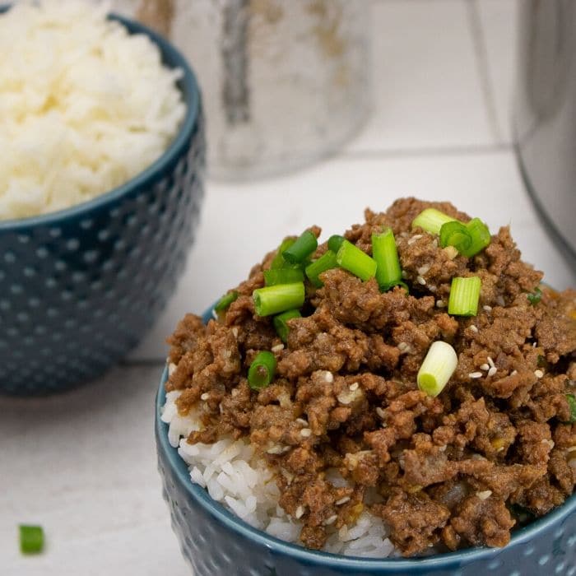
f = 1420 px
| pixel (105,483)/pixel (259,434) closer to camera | pixel (259,434) |
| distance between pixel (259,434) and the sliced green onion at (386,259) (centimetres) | 6 |
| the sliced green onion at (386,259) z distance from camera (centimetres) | 38 |
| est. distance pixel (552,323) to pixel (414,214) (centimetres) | 5 |
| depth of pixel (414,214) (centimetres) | 40 |
